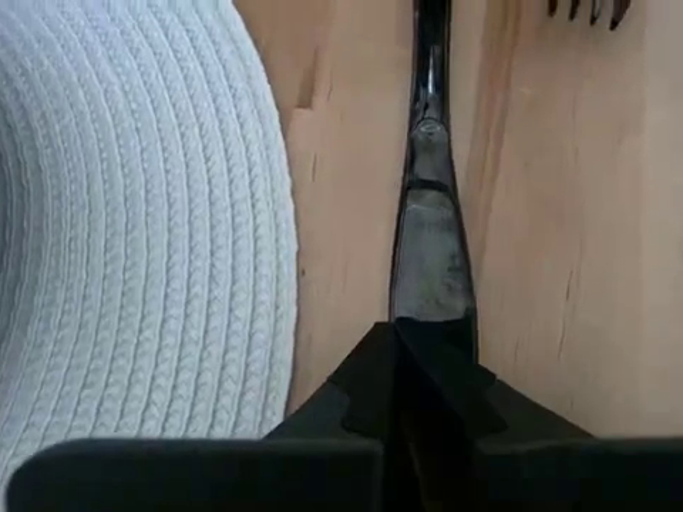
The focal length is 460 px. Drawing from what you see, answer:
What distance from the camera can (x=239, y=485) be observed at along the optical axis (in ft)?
0.115

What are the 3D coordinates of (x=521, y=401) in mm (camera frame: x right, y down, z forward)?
(26, 21, 65)

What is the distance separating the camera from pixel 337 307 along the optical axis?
0.108 metres

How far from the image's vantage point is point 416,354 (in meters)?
0.084

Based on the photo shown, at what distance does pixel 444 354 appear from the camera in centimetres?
8.3

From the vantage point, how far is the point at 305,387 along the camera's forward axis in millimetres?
105

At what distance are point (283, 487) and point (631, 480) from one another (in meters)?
0.027

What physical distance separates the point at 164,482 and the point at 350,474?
0.014 m

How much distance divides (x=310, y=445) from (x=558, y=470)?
0.021 metres

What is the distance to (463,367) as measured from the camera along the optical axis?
0.252 feet

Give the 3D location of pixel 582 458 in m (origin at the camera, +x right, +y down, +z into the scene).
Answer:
(0.019, 0.016, 0.035)

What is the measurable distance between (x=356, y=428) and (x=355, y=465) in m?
0.026

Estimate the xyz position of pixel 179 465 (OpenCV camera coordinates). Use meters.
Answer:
(-0.012, 0.016, 0.035)

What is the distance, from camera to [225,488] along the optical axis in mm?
35

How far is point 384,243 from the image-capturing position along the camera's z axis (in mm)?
109

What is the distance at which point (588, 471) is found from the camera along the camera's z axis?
3.5 cm
